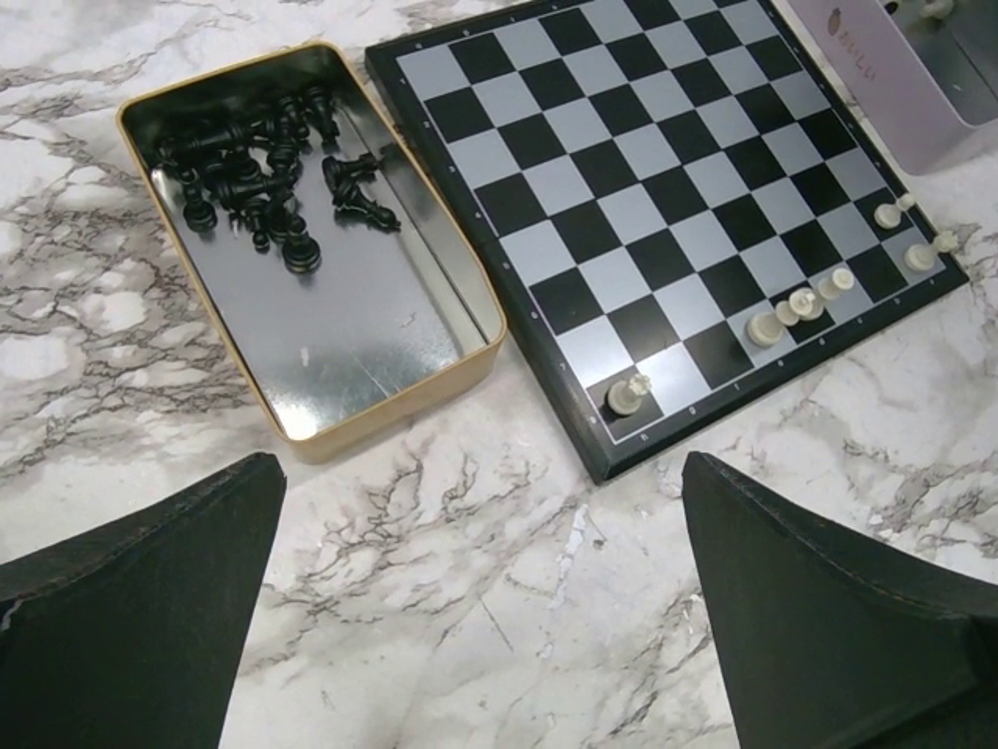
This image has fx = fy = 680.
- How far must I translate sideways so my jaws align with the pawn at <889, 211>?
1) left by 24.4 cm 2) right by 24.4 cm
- 2
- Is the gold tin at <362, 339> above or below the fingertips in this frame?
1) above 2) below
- 1
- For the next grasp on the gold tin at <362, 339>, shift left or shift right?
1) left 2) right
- 1
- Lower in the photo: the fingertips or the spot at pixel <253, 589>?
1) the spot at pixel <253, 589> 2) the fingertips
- 1
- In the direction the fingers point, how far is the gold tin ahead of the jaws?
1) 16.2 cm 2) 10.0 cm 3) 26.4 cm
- 1
